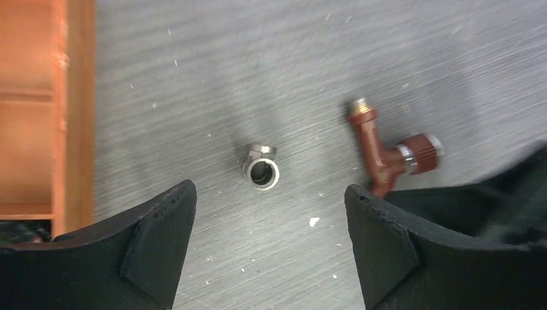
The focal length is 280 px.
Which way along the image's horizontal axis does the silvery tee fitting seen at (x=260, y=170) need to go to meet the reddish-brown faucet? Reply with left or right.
right
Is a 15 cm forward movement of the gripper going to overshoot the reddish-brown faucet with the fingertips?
yep
